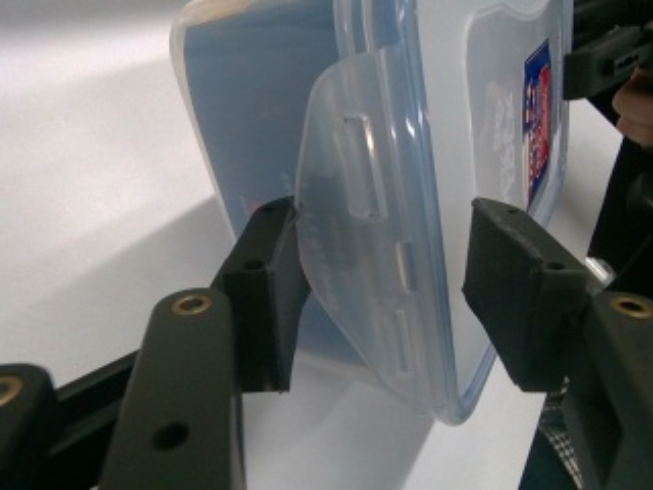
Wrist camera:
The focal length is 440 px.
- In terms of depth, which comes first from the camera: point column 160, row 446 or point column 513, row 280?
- Point column 160, row 446.
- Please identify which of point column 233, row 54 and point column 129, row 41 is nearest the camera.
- Point column 233, row 54.
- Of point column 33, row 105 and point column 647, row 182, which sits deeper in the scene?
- Point column 647, row 182.
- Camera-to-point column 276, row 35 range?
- About 0.102 meters.
